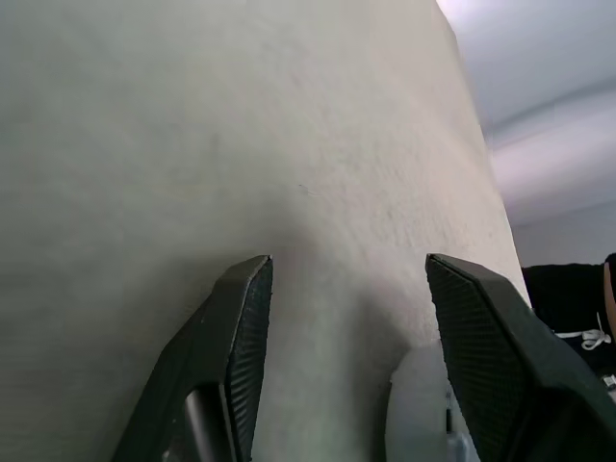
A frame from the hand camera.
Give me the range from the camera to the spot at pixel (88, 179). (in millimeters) 78 millimeters.
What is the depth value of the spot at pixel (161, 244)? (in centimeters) 8 centimeters.
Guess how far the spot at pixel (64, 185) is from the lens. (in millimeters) 74 millimeters.
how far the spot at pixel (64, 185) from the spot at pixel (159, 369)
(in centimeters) 4 centimeters.
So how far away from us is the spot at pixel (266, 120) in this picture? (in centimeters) 13 centimeters.
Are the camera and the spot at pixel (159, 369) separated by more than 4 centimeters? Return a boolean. True
